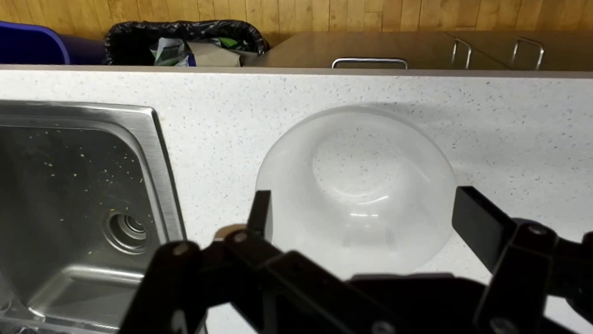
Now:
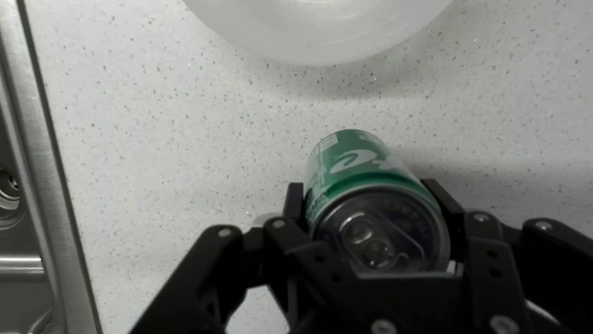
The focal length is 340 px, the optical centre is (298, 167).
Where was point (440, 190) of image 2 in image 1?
on the gripper
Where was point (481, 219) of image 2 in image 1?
on the gripper
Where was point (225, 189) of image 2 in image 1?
hidden
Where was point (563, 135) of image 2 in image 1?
hidden
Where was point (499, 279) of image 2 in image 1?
on the gripper
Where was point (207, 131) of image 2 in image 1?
hidden
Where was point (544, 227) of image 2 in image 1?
on the gripper
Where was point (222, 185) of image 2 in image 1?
hidden
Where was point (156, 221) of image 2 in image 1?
hidden
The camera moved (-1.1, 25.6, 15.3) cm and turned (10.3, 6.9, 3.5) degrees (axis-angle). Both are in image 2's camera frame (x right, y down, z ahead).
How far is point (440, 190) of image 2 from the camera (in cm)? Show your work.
Same point in image 1: it moves with the camera, so can't triangulate
Depth by eye ≈ 15.2 cm
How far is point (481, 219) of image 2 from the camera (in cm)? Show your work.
Same point in image 1: it moves with the camera, so can't triangulate
Depth by eye ≈ 12.5 cm
